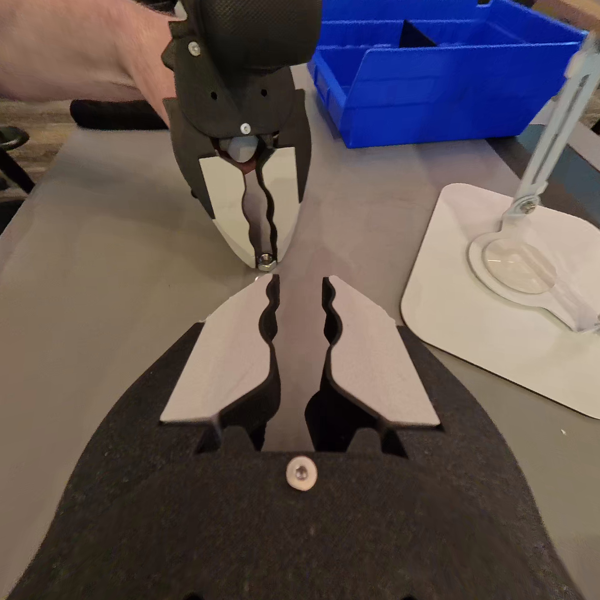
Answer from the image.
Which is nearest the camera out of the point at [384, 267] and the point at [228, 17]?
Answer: point at [228, 17]
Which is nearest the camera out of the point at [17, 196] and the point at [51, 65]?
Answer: point at [51, 65]
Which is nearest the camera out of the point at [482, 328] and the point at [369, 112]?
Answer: point at [482, 328]
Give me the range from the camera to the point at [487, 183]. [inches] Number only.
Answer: 12.3
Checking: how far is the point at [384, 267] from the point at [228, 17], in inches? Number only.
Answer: 7.9
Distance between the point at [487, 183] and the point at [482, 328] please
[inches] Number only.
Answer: 8.4
